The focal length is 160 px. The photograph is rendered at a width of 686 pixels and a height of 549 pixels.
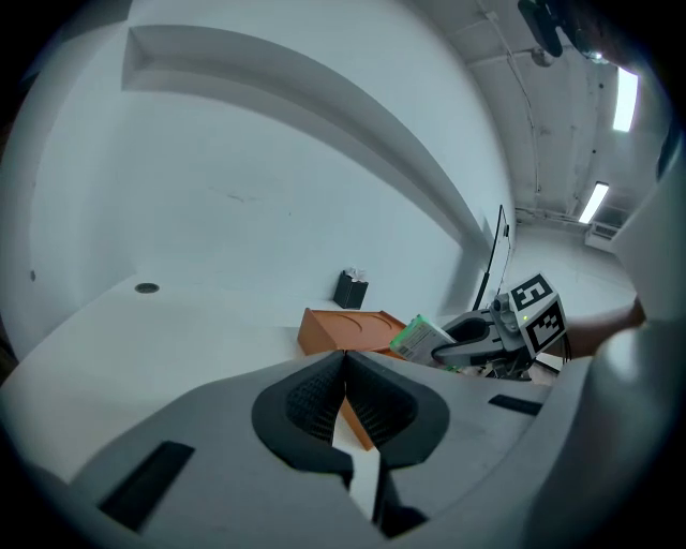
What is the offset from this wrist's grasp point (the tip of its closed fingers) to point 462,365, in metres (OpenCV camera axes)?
(0.161, 0.078, 0.074)

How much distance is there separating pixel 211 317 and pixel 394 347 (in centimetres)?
45.7

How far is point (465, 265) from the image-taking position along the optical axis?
175.6 cm

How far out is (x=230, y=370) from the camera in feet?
0.789

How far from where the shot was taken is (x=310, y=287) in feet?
2.413

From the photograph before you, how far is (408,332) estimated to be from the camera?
226 millimetres

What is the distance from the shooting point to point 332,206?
27.34 inches

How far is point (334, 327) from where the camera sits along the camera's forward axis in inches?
15.05

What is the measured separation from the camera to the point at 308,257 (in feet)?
2.279

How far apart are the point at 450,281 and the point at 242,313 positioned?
1859mm

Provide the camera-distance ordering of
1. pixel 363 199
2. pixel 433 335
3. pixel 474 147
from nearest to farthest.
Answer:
1. pixel 433 335
2. pixel 363 199
3. pixel 474 147

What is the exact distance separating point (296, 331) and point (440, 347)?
0.389 meters

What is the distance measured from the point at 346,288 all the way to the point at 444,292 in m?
1.318

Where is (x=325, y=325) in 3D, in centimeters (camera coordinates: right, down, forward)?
(-4.7, 12.6, 37.9)

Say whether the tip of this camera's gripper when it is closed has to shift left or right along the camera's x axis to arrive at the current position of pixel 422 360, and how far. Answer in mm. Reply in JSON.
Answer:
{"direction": "right", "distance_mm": 119}

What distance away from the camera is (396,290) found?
107.7cm

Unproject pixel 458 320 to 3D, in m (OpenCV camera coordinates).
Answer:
(0.202, 0.083, 0.248)

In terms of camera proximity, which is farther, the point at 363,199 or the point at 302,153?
the point at 363,199

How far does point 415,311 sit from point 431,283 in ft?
0.957

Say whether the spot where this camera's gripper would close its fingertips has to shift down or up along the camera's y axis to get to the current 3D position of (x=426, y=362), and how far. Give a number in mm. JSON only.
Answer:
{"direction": "down", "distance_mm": 93}

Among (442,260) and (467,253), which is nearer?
(442,260)

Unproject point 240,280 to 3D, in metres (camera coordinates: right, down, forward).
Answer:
(-0.403, 0.026, 0.565)

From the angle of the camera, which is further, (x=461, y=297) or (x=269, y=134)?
(x=461, y=297)

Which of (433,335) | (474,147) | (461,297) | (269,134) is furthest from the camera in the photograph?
(461,297)

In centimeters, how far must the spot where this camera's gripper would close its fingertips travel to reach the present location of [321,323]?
26.4

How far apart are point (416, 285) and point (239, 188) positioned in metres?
1.255

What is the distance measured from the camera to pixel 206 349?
256 millimetres
